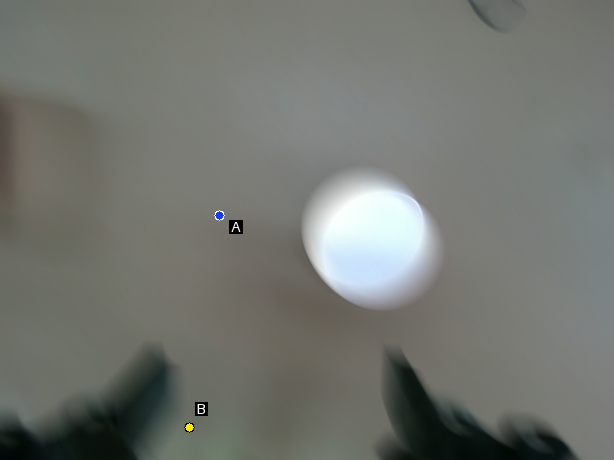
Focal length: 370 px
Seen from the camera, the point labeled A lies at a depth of 23.1 inches.
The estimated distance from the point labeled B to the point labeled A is 15.1 inches.
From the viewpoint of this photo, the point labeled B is 25.6 inches away.
